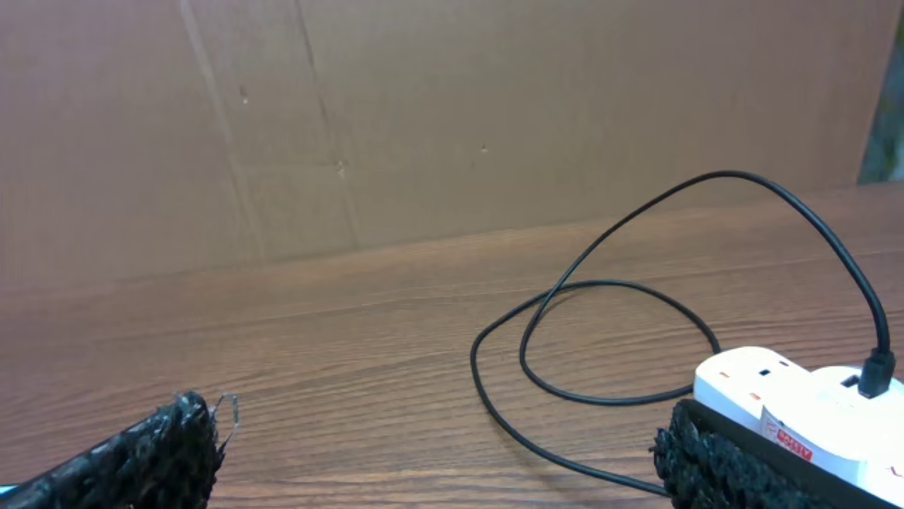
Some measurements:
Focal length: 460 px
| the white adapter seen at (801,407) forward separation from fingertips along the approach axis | 11.6 cm |
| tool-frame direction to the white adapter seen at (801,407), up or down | down |
